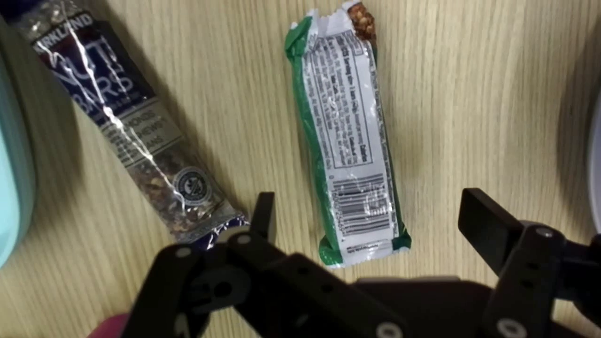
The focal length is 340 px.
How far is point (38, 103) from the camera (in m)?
0.178
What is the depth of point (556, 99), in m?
0.182
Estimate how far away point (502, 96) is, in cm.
18.1
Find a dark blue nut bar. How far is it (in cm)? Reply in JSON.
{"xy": [122, 117], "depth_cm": 16.1}
